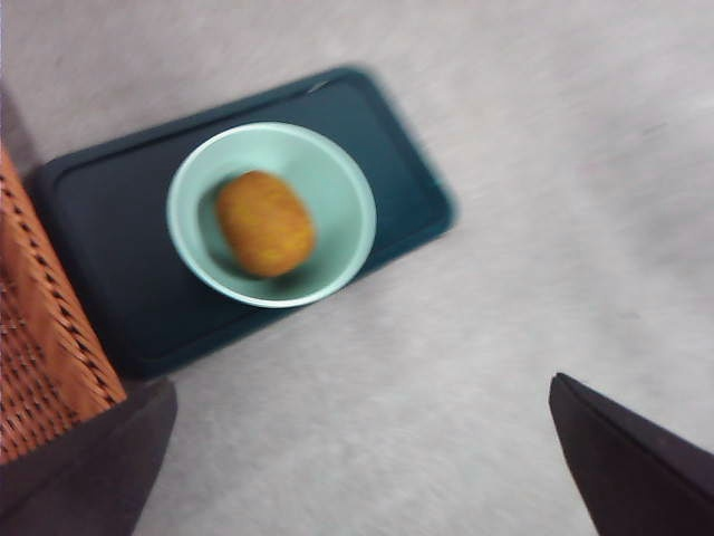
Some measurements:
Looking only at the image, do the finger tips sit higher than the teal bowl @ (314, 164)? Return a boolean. false
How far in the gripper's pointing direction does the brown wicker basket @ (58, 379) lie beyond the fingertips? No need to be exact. 0.15 meters
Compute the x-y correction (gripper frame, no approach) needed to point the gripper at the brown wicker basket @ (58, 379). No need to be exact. left by 0.18 meters, down by 0.09 meters
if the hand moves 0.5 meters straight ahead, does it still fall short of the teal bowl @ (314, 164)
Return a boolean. false
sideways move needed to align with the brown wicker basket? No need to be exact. left by 0.18 meters
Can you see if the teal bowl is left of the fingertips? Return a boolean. true
